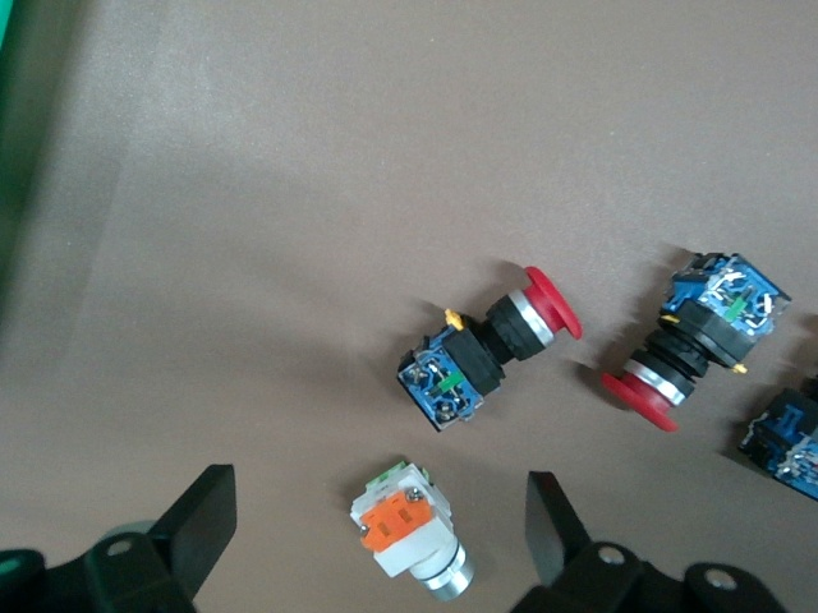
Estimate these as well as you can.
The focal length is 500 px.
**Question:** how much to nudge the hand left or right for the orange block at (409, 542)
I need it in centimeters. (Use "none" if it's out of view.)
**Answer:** Right by 0.9 centimetres

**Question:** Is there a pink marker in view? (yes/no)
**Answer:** No

